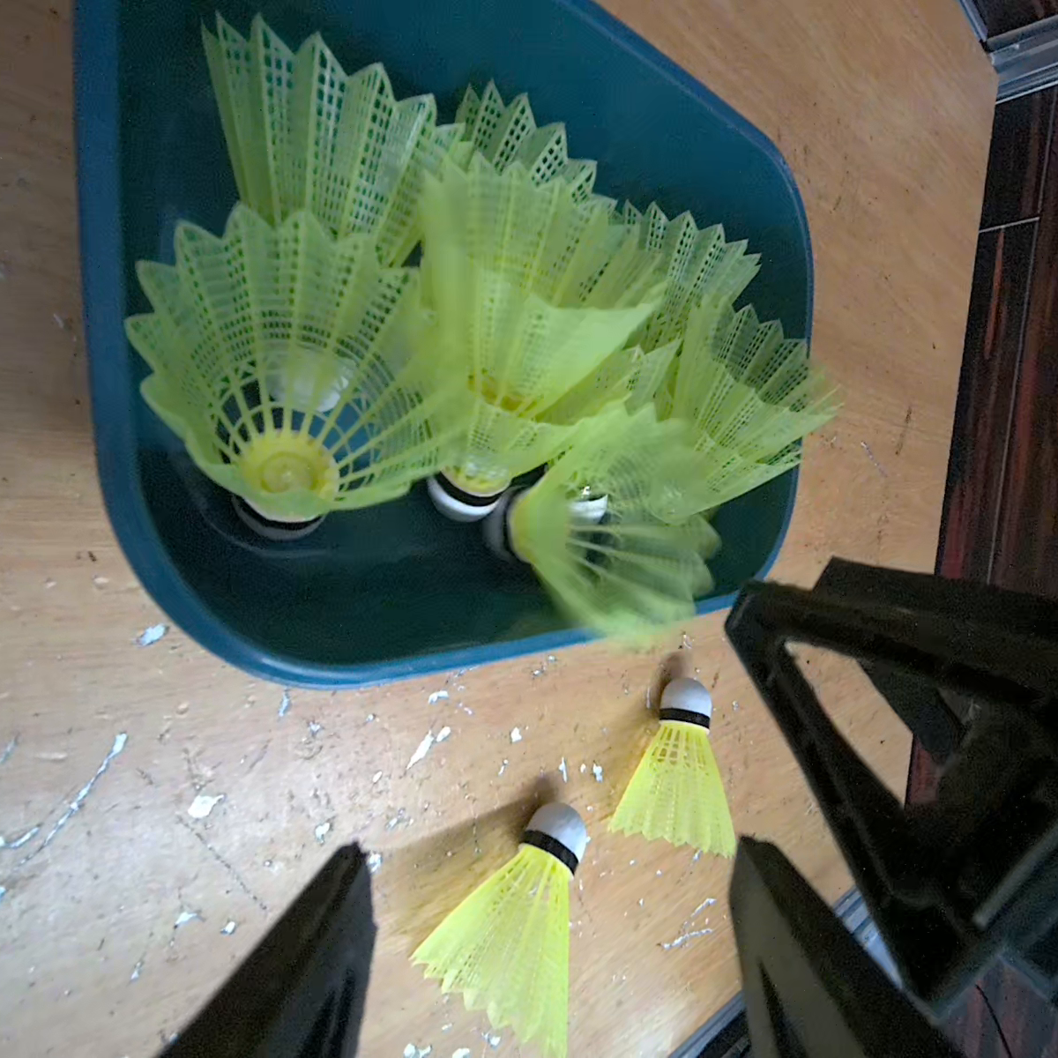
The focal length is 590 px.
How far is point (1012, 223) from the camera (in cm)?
59.1
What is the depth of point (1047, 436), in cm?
57.3
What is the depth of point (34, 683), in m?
0.153
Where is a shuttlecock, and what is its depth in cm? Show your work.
Position in the image: (673, 806)
Endpoints: (671, 843), (707, 690)
Apparent span = sqrt((707 - 671)^2 + (843 - 690)^2) = 157 px
True span: about 7.4 cm
Distance from the camera = focal length * true span / apparent span = 590 * 7.4 / 157 = 27.8 cm
